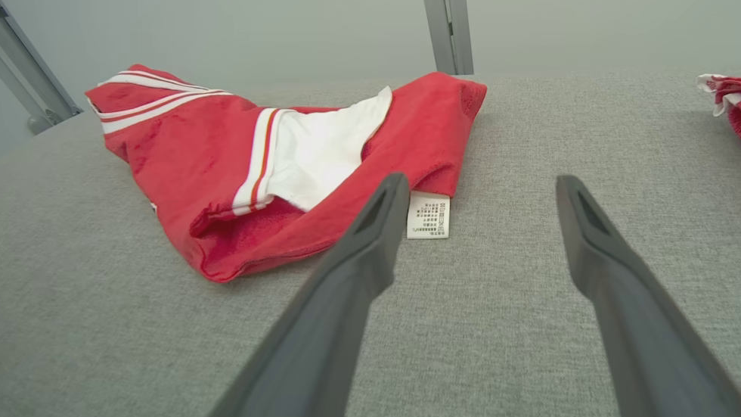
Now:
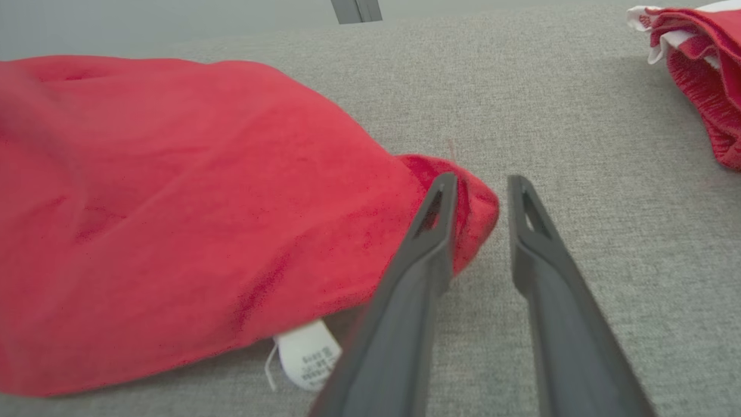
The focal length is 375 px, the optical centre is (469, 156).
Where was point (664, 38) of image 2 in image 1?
[725, 98]
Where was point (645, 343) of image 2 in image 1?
[708, 293]
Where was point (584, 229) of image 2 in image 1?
[664, 224]
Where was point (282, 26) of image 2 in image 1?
[390, 72]
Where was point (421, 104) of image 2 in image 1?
[536, 135]
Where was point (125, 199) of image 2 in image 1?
[372, 172]
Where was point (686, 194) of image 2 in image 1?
out of view
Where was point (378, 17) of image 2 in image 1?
[470, 68]
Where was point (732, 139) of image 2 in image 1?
out of view
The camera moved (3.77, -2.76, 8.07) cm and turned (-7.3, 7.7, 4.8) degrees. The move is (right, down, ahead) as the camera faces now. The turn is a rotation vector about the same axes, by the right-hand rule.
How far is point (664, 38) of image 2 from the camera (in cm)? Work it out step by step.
In image 1: (725, 98)
Lens distortion: small
Corrected for the turn = (725, 98) rotated by (7.3, -7.7, -4.8) degrees = (656, 36)
Shift in x = 656 - 664 = -8 px, too small to triangulate
Estimated depth ≈ 18.3 cm
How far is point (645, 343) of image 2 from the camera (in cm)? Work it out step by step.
In image 1: (708, 293)
Lens distortion: small
Corrected for the turn = (708, 293) rotated by (7.3, -7.7, -4.8) degrees = (644, 217)
Shift in y = 217 - 343 = -126 px
Pixels from centre = 217 - 156 = 61 px
Depth = (focal length · move down - pixels from centre · move ahead) / shift = (375 · (-2.76) - 61 · 8.07) / (-126) = (-1035 - 492.27) / (-126) = -1527.27 / (-126) = 12.1 cm
